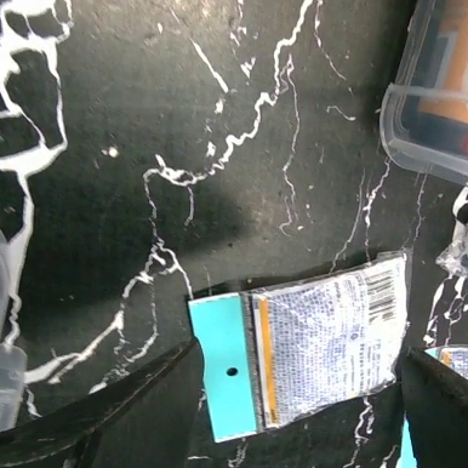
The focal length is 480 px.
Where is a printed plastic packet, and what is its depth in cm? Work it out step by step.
Position in the image: (326, 340)
Endpoints: (252, 362), (406, 318)
Span in pixels = sqrt((406 - 252)^2 + (362 - 318)^2) = 160 px
Actual span: about 7.5 cm
Distance from the camera = focal length * actual span / span in pixels = 480 * 7.5 / 160 = 22.5 cm
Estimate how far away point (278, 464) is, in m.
0.251
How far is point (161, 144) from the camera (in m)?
0.154
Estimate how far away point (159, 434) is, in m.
0.108
